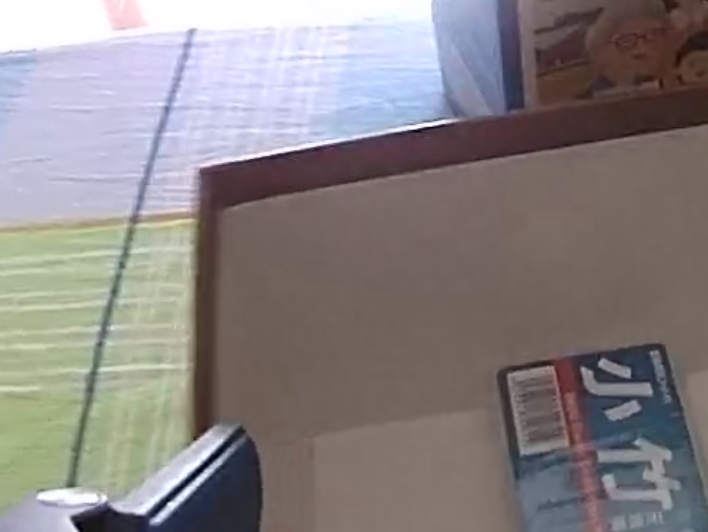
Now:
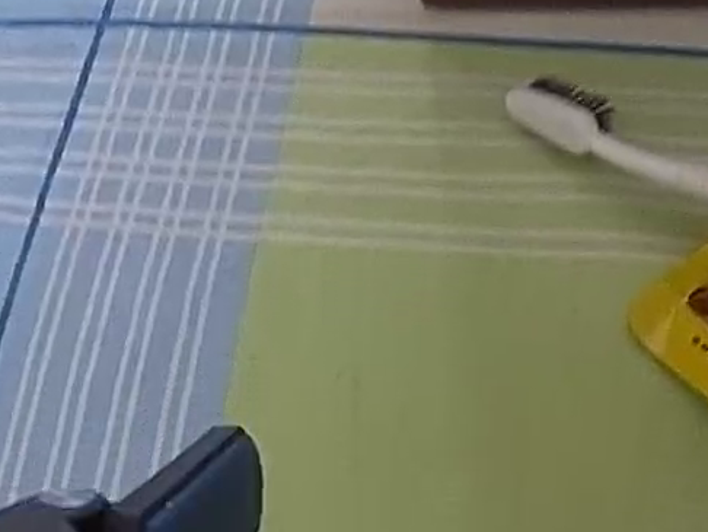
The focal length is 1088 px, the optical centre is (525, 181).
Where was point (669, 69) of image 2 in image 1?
out of view
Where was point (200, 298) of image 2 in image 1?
out of view
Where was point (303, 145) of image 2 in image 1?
out of view
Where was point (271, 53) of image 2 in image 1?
out of view
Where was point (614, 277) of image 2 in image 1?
out of view
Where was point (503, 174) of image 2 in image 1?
out of view
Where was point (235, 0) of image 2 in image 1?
out of view
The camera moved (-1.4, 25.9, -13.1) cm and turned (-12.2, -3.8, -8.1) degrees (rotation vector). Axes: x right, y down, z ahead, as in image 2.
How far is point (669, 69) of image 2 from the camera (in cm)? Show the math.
Match in image 1: out of view, so can't triangulate
Depth ≈ 33.1 cm
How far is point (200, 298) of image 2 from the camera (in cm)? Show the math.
Match in image 1: out of view, so can't triangulate
Depth ≈ 29.0 cm
